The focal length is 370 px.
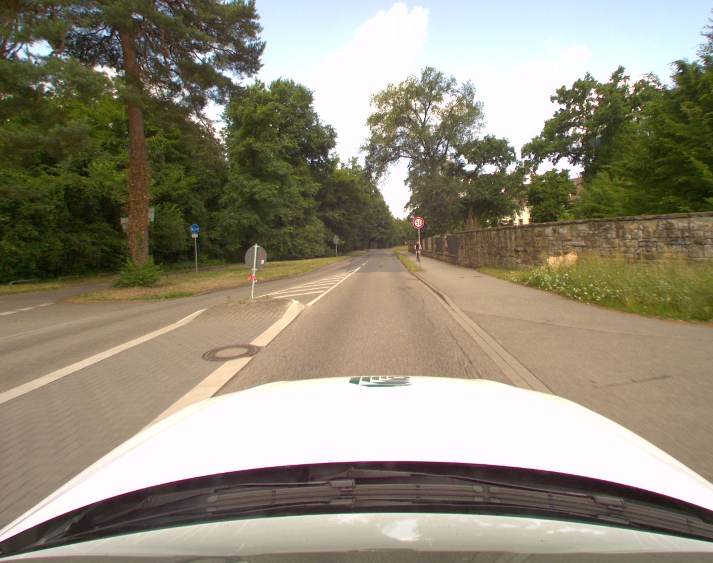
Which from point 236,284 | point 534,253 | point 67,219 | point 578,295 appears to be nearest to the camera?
point 578,295

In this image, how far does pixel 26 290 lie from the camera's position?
1712cm

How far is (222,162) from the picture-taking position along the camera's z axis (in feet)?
48.1

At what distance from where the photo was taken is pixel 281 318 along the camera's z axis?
7.56 metres

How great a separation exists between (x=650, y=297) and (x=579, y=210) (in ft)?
134

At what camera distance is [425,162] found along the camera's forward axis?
46339mm

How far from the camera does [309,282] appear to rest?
16.2 m

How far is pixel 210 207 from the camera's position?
4234 centimetres

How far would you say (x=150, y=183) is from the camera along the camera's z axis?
15779 mm

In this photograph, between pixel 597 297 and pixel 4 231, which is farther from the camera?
pixel 4 231

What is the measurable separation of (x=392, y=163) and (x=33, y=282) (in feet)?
126

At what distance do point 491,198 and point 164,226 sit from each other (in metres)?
37.6

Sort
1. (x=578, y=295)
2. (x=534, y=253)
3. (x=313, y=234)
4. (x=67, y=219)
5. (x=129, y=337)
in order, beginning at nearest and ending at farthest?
(x=129, y=337) < (x=578, y=295) < (x=534, y=253) < (x=67, y=219) < (x=313, y=234)

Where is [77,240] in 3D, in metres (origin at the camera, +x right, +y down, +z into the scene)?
(-15.78, -2.39, 21.82)

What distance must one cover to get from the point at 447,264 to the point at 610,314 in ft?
54.5

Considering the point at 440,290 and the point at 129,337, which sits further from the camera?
the point at 440,290

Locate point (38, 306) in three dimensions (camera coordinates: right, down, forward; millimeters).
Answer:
(-9703, 692, 12116)

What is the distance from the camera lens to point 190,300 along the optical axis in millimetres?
12654

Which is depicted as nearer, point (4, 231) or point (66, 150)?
point (66, 150)

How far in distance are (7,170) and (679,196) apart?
814 inches

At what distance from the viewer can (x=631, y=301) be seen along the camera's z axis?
22.2 feet

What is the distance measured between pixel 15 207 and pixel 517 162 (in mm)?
50677

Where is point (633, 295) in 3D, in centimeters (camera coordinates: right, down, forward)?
(533, 26, 694)
